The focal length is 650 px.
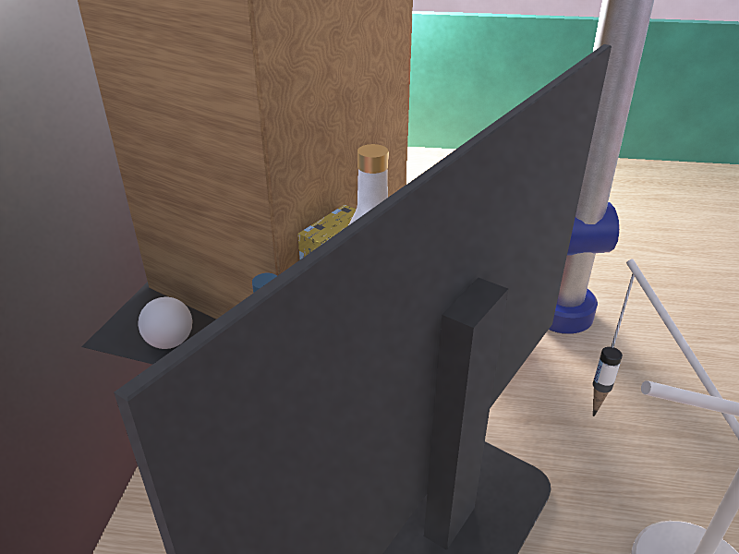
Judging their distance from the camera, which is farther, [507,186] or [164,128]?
[164,128]

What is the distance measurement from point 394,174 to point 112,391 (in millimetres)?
783

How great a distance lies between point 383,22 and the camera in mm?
786

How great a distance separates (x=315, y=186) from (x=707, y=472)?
1.751ft

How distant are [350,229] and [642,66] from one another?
1077mm

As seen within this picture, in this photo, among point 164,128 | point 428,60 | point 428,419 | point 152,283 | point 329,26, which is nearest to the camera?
point 428,419

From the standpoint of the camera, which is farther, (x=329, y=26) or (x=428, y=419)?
(x=329, y=26)

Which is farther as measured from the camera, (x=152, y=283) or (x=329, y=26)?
(x=152, y=283)

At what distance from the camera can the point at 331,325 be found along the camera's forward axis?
1.095 ft

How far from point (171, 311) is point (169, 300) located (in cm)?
1.9

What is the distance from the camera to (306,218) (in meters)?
0.778

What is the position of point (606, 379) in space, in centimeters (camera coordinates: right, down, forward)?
(22.5, 9.7, 61.4)

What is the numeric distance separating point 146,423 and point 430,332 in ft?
0.808

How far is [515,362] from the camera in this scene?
687 mm

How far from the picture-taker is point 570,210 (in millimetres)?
658

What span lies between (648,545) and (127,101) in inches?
28.61

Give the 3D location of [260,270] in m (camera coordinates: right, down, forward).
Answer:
(-0.132, -0.008, 0.781)

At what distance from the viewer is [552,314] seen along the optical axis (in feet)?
2.478

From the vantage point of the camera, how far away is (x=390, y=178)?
0.930 m

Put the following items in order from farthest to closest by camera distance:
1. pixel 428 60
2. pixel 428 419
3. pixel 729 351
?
pixel 428 60 > pixel 729 351 > pixel 428 419

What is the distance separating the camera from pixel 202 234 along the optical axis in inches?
31.84

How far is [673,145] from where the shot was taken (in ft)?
4.184

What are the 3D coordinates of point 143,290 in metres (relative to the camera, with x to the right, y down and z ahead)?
(-0.330, 0.020, 0.945)
